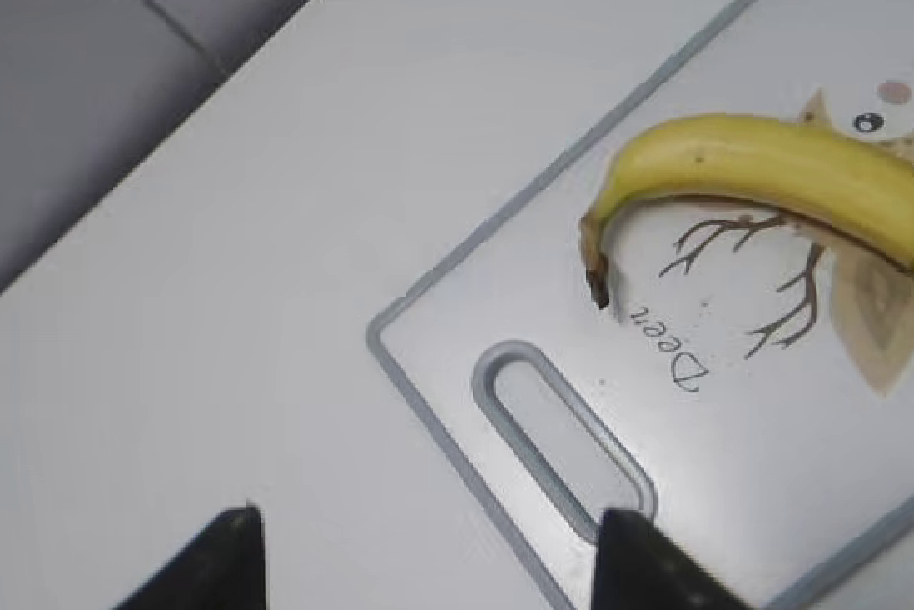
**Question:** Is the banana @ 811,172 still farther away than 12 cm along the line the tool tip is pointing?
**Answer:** Yes

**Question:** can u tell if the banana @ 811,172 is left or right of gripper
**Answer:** Right

